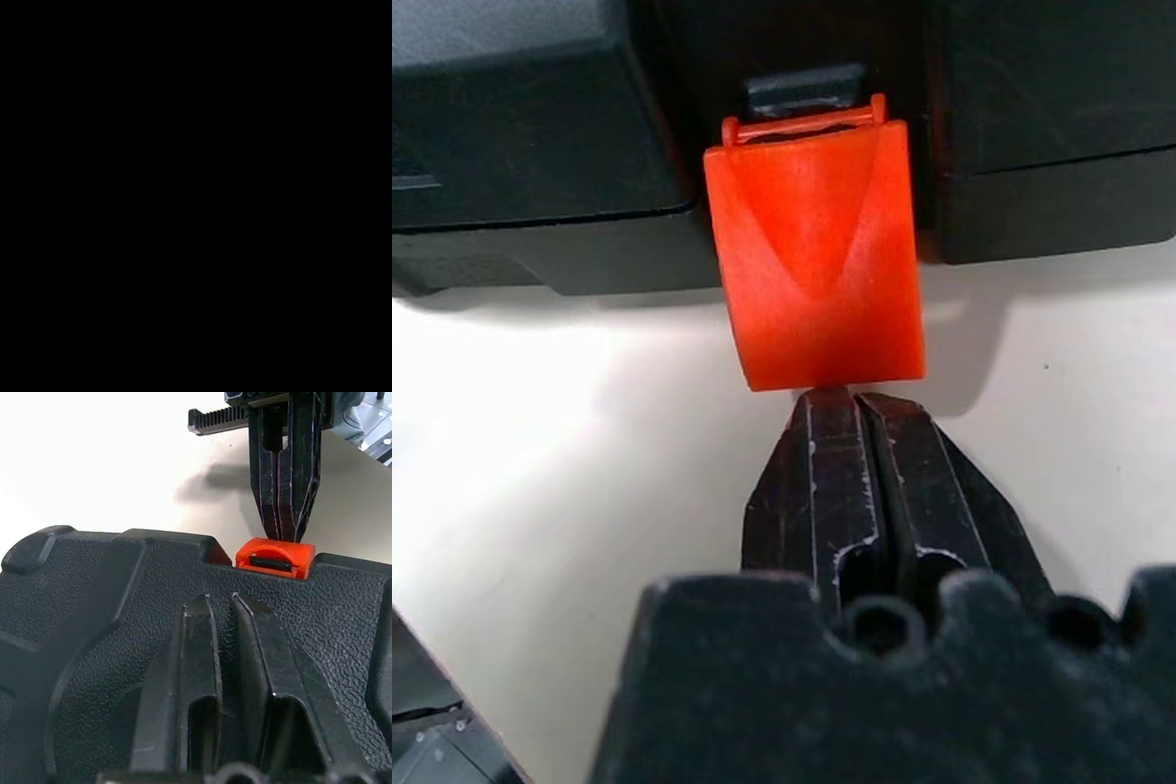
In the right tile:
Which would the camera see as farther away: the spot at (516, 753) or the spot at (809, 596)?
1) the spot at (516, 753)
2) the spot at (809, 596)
1
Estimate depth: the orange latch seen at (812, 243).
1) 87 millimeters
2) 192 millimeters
1
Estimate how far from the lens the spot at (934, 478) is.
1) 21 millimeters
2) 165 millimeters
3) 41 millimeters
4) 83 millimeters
4
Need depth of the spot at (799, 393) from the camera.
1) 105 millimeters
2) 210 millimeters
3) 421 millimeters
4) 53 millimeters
1
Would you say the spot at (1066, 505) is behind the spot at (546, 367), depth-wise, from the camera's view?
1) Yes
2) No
2
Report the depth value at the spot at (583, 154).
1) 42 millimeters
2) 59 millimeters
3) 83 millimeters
3
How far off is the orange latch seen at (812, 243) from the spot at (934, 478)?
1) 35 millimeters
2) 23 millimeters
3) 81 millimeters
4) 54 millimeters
1
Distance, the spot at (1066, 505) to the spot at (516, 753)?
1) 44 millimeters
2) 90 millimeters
2
